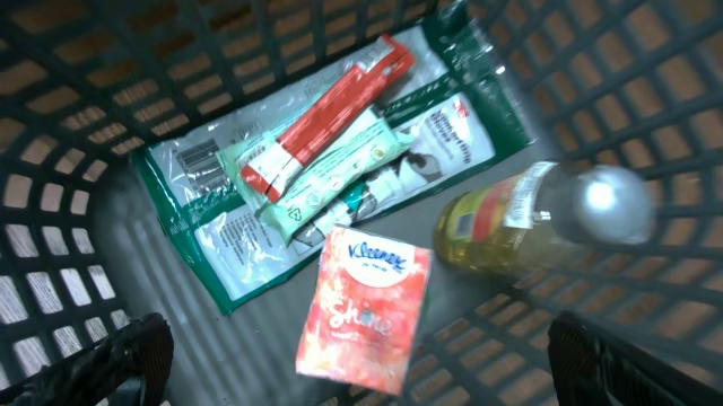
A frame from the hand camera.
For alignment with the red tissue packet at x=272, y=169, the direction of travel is left.
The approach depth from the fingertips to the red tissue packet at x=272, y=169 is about 0.163 m.
